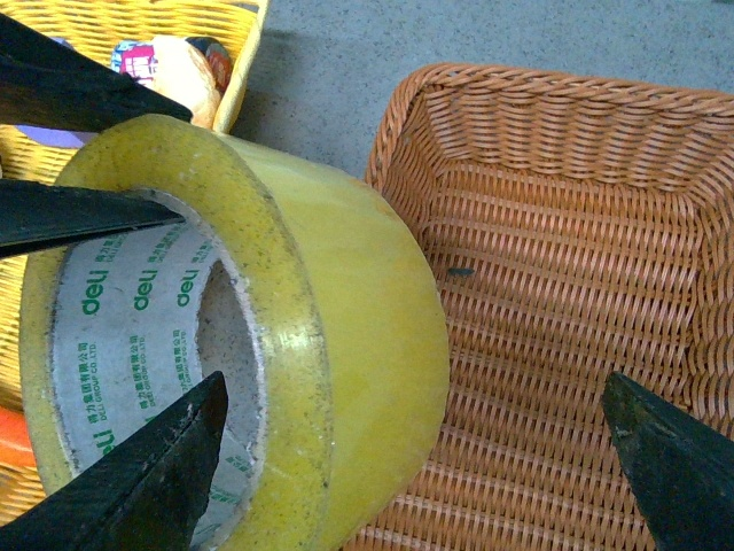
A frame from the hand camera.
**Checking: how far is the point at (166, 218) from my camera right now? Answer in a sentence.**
The point at (166, 218) sits 10.5 cm from the camera.

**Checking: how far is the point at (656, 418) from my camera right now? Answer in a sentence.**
The point at (656, 418) sits 8.0 cm from the camera.

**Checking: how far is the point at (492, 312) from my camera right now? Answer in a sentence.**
The point at (492, 312) sits 28.6 cm from the camera.

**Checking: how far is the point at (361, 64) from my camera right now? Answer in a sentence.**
The point at (361, 64) sits 38.0 cm from the camera.

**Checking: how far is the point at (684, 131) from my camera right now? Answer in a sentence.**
The point at (684, 131) sits 26.4 cm from the camera.

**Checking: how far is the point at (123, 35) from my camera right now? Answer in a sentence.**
The point at (123, 35) sits 38.1 cm from the camera.

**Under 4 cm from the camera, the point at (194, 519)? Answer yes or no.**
No

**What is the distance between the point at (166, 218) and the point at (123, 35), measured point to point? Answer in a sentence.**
The distance from the point at (166, 218) to the point at (123, 35) is 37.3 cm.

